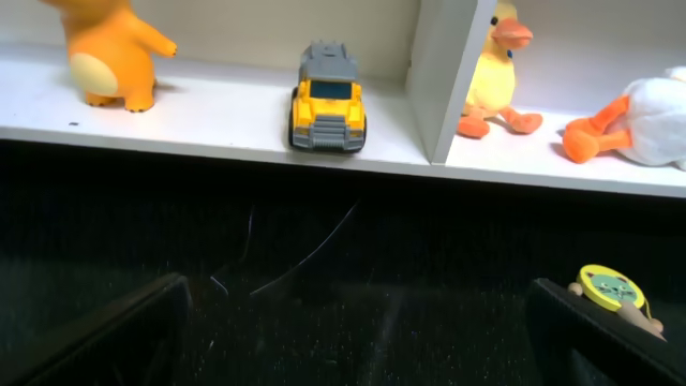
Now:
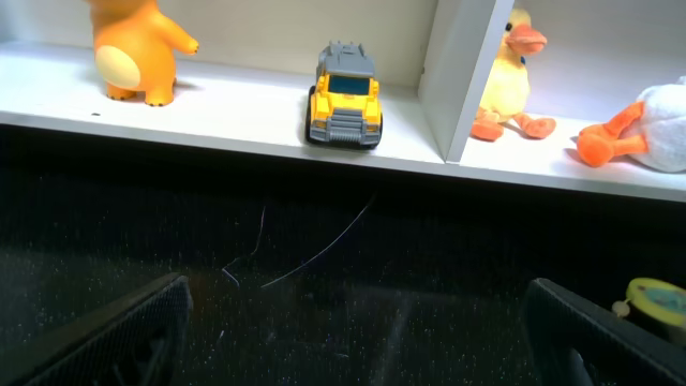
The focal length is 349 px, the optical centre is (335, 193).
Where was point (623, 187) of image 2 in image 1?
[607, 183]
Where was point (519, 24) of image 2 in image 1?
[505, 18]
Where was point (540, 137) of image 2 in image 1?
[527, 132]
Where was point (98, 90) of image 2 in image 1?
[75, 96]
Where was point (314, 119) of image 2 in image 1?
[297, 126]
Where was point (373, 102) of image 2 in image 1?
[356, 106]
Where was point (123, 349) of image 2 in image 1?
on the gripper
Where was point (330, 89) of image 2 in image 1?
[312, 95]
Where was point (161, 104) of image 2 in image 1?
[141, 110]
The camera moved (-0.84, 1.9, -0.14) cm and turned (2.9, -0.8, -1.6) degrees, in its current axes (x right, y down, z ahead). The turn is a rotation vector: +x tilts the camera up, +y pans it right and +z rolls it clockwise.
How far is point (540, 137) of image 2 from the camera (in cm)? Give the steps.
Match in image 1: (527, 132)
Lens distortion: small
Corrected for the turn = (527, 132) rotated by (-2.9, 0.8, 1.6) degrees = (533, 155)
Parallax in y = 155 - 137 = 18 px
Pixels from centre = 155 - 193 = -38 px
Depth = (focal length * move down - pixels from centre * move ahead) / parallax = (349 * 1.9 - (-38) * (-0.14)) / 18 = (663.1 - 5.32) / 18 = 657.78 / 18 = 36.5 cm
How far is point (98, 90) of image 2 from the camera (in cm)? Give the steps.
Match in image 1: (75, 96)
Lens distortion: small
Corrected for the turn = (75, 96) rotated by (-2.9, 0.8, 1.6) degrees = (88, 109)
Parallax in y = 109 - 90 = 19 px
Pixels from centre = 109 - 193 = -84 px
Depth = (focal length * move down - pixels from centre * move ahead) / parallax = (349 * 1.9 - (-84) * (-0.14)) / 19 = (663.1 - 11.76) / 19 = 651.34 / 19 = 34.3 cm
